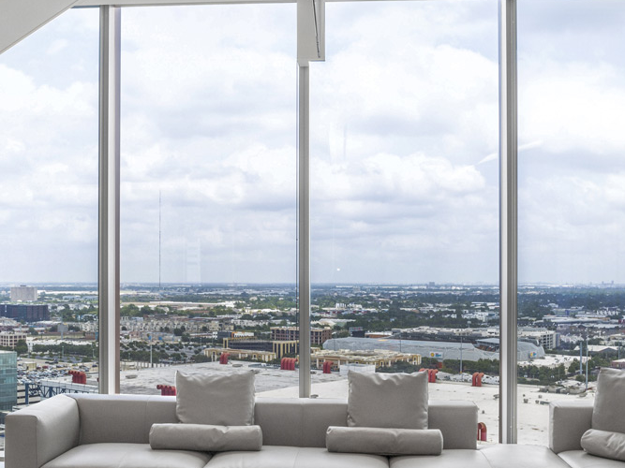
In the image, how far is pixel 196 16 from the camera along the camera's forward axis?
5.54 m

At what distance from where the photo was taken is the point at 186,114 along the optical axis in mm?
5501

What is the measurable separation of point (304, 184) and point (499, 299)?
152 centimetres

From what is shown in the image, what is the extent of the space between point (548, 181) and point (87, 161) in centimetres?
312

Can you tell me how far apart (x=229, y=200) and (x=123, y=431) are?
174 centimetres

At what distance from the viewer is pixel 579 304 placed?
5427 millimetres

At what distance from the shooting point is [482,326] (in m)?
5.47

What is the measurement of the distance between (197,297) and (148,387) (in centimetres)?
72

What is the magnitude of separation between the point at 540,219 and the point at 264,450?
7.95 ft

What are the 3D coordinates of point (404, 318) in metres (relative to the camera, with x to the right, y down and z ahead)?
(0.62, 0.58, 5.50)

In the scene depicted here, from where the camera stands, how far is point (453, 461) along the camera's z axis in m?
4.19

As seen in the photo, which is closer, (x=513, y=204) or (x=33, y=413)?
(x=33, y=413)

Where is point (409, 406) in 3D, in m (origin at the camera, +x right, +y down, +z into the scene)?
(0.54, 0.98, 4.57)

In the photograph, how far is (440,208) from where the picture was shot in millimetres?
5475

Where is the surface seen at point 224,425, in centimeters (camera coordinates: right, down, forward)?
(-51, 110, 454)

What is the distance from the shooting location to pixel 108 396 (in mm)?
4721

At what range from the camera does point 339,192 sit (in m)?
5.49

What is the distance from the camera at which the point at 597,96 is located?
17.8 ft

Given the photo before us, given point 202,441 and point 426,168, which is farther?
point 426,168

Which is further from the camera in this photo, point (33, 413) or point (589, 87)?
point (589, 87)

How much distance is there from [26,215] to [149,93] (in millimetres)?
1213
